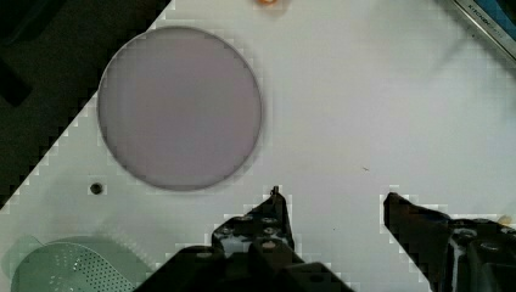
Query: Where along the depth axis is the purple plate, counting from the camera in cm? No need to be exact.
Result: 49 centimetres
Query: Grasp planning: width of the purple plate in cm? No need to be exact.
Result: 21 centimetres
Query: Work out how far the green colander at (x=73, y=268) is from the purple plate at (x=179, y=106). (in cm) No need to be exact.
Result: 24 centimetres
